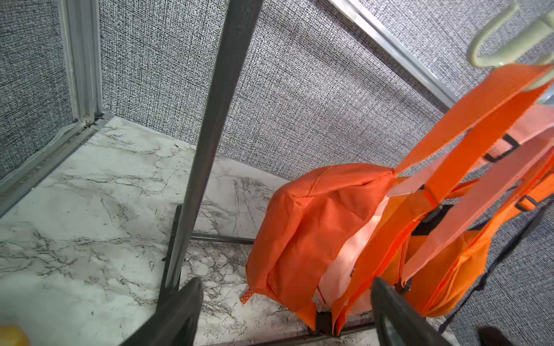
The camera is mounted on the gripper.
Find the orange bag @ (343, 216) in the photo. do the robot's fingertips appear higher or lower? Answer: lower
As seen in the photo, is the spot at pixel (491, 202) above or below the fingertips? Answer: above
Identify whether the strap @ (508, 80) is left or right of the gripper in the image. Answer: right
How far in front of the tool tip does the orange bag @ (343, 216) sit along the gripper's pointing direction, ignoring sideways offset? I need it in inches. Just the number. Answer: 4.6
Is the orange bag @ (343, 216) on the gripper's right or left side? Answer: right
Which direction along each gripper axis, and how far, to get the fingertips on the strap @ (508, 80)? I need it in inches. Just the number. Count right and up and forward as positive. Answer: 6.8, 3.3, 4.0
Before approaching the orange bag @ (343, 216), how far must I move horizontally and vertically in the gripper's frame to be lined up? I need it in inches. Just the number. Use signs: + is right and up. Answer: 2.7, -2.0
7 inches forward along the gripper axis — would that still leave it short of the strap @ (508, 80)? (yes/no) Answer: no
